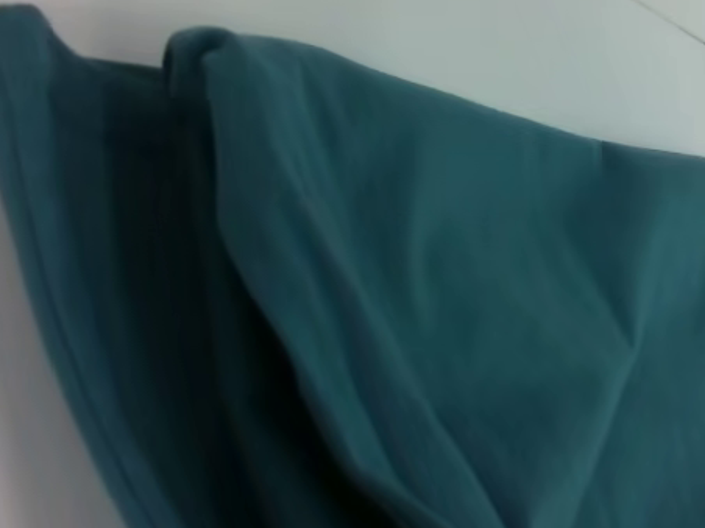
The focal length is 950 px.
**Question:** I need to know which of point (169, 475) and point (292, 0) is farther from the camera. Format: JSON
**Answer:** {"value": "point (292, 0)"}

**Question:** Is it point (501, 172) or point (138, 211) that's closer to the camera? Format: JSON
**Answer:** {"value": "point (138, 211)"}

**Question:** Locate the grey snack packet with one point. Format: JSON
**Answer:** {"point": null}

